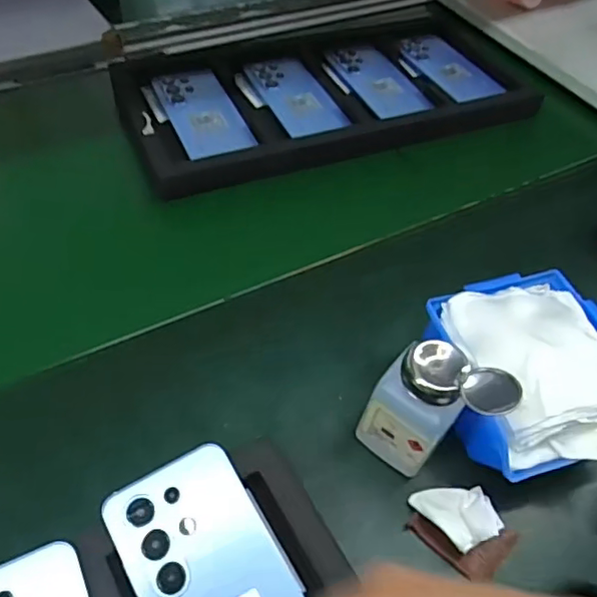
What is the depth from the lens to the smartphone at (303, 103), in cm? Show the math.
Opposite edges: (244, 66), (349, 124)
True size parallel to the image plane ≈ 14.4 cm
Apparent size = √((349 − 244)² + (124 − 66)²) = 120 px
Focal length ≈ 580 px
Depth = focal length × true size ÷ apparent size = 580 × 14.4 ÷ 120 = 69.6 cm
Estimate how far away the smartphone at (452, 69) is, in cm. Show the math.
Opposite edges: (407, 38), (484, 98)
True size parallel to the image plane ≈ 13.1 cm
Apparent size = √((484 − 407)² + (98 − 38)²) = 98 px
Depth = focal length × true size ÷ apparent size = 580 × 13.1 ÷ 98 = 77.5 cm
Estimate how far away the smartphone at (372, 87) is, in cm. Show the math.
Opposite edges: (325, 54), (432, 107)
True size parallel to the image plane ≈ 15.3 cm
Apparent size = √((432 − 325)² + (107 − 54)²) = 119 px
Depth = focal length × true size ÷ apparent size = 580 × 15.3 ÷ 119 = 74.6 cm
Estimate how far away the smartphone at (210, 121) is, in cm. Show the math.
Opposite edges: (151, 80), (257, 144)
True size parallel to the image plane ≈ 14.0 cm
Apparent size = √((257 − 151)² + (144 − 80)²) = 124 px
Depth = focal length × true size ÷ apparent size = 580 × 14.0 ÷ 124 = 65.5 cm
